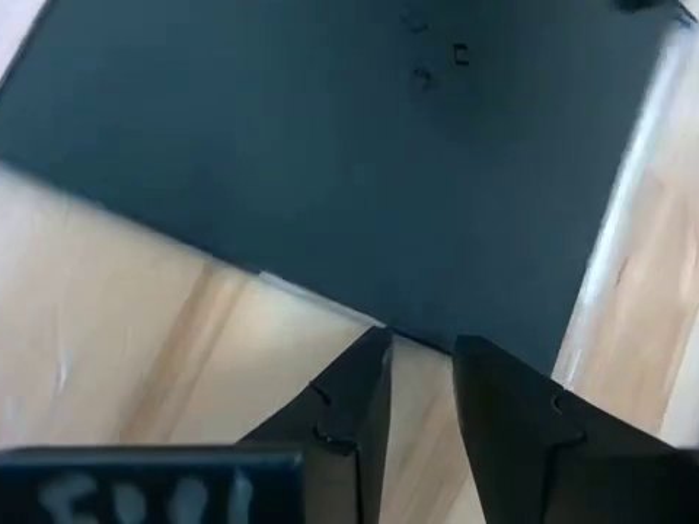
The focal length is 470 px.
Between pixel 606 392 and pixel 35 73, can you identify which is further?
pixel 606 392

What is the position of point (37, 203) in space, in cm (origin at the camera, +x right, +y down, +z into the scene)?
(-5.3, -1.0, 8.3)

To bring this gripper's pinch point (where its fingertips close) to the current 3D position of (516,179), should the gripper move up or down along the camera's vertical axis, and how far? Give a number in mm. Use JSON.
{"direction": "up", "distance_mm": 40}

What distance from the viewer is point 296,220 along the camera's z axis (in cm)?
9.7

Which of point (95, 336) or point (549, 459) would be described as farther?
point (95, 336)

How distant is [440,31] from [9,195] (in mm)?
92

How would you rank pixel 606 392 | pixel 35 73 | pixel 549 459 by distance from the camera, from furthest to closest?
pixel 606 392
pixel 35 73
pixel 549 459

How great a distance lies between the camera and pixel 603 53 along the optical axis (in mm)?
120

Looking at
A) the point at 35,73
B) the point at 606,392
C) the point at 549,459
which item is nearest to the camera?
the point at 549,459

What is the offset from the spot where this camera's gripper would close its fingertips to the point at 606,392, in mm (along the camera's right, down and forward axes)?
(52, 15, 14)

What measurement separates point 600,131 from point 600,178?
1.2 cm

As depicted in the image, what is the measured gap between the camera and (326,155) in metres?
0.099

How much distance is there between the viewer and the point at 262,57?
9.5 cm

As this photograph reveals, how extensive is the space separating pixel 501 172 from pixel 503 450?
0.067 meters

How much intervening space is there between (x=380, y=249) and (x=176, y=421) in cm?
5.3

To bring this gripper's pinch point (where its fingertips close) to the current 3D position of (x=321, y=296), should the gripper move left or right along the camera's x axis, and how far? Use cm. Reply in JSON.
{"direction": "left", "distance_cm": 2.3}

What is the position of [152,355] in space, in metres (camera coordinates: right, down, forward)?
(-0.036, 0.017, 0.089)

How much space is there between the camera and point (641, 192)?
12.4 cm

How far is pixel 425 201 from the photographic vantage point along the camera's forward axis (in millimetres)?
106

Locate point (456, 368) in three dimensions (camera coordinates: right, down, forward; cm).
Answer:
(2.2, 2.2, 9.5)

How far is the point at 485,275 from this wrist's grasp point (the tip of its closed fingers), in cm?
2.3

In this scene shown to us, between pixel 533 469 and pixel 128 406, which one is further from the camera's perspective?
pixel 128 406

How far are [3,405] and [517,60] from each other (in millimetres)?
127

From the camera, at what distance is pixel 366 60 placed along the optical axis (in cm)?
10.1

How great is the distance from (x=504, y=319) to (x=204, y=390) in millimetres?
69

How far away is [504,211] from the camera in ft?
0.368

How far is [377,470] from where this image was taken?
79 mm
